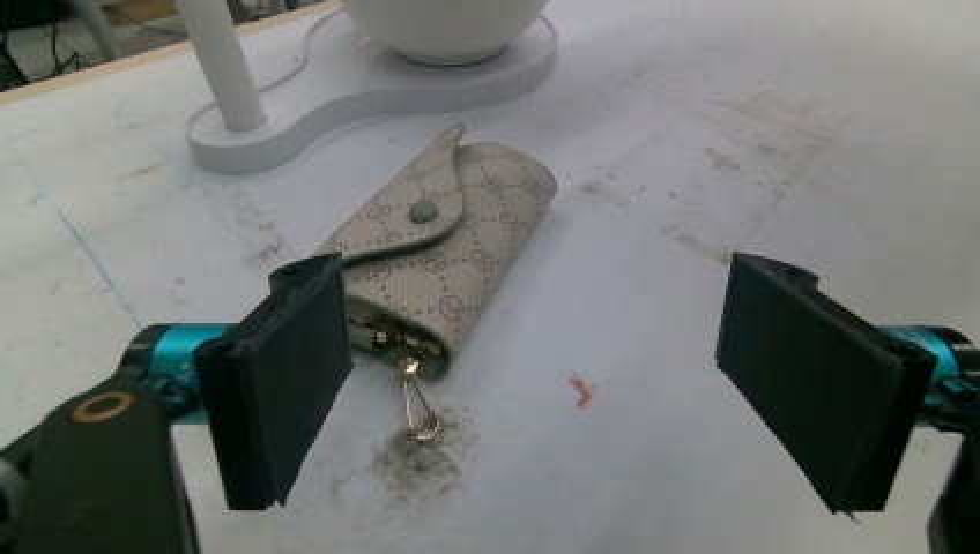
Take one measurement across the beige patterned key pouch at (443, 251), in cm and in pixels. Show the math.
Real size ~ 5.8 cm
Opposite edges: (366, 204), (498, 285)
Apparent size = sqrt((498 - 366)**2 + (285 - 204)**2) = 155 px
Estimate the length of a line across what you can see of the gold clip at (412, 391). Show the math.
Real size ~ 2.6 cm
Opposite edges: (402, 361), (429, 440)
Apparent size = sqrt((429 - 402)**2 + (440 - 361)**2) = 83 px
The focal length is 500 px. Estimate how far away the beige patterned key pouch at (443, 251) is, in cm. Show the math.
Depth = focal length * real size / apparent size = 500 * 5.8 / 155 = 18.7 cm
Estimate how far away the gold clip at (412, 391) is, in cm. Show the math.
Depth = focal length * real size / apparent size = 500 * 2.6 / 83 = 15.7 cm
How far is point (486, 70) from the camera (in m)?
0.300
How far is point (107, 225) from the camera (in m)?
0.221
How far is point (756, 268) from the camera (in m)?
0.094
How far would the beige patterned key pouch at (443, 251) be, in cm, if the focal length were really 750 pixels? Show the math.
Depth = focal length * real size / apparent size = 750 * 5.8 / 155 = 28.1 cm
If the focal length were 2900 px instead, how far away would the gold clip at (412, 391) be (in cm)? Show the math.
Depth = focal length * real size / apparent size = 2900 * 2.6 / 83 = 90.8 cm
